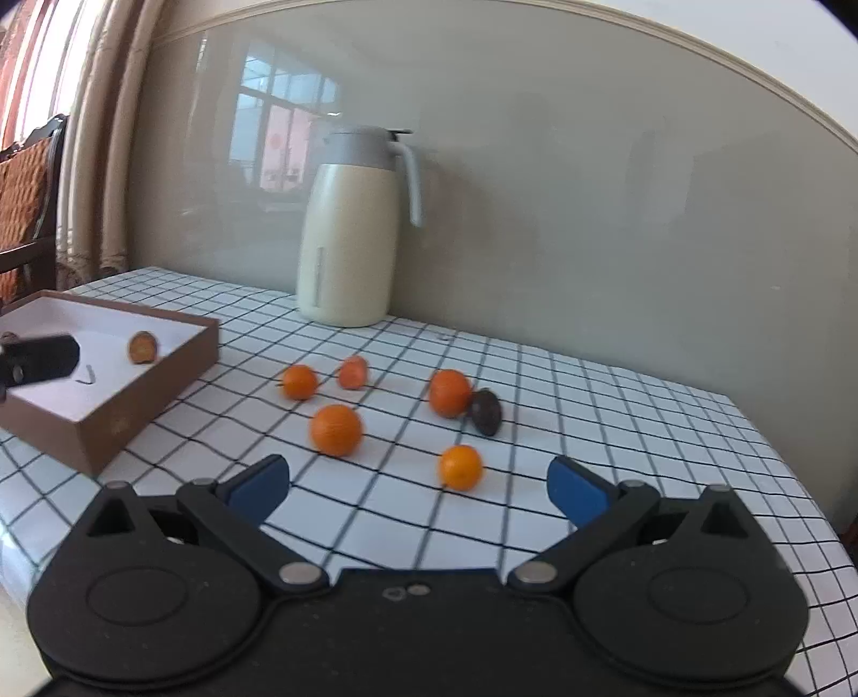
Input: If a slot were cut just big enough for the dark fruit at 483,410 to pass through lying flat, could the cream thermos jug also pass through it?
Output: no
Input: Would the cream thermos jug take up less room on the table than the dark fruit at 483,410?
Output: no
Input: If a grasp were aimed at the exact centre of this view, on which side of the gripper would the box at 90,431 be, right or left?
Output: left
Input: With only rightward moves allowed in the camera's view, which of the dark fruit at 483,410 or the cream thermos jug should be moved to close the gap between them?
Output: the cream thermos jug
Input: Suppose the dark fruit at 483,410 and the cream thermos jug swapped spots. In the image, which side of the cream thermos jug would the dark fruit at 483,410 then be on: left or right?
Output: left
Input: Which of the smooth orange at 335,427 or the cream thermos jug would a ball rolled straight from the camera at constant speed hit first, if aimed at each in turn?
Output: the smooth orange
